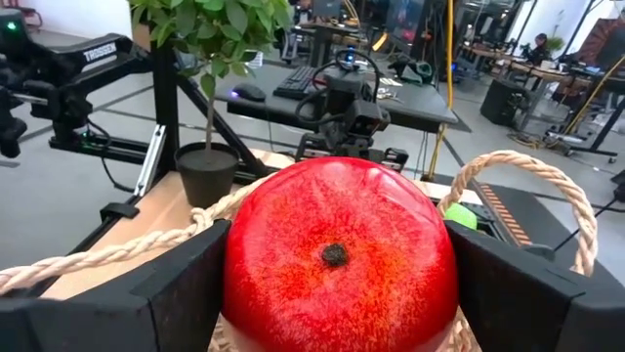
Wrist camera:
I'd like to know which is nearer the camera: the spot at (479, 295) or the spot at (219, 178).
the spot at (479, 295)
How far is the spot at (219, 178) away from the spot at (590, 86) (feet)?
about 15.3 ft
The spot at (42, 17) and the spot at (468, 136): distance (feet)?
about 19.2 ft
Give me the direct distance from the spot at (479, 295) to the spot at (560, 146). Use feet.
about 16.1 ft
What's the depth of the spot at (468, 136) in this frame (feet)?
about 12.8 ft
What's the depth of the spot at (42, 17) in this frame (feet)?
about 13.9 ft
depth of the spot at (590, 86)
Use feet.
about 11.8 ft
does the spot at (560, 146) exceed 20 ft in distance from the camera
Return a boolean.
false
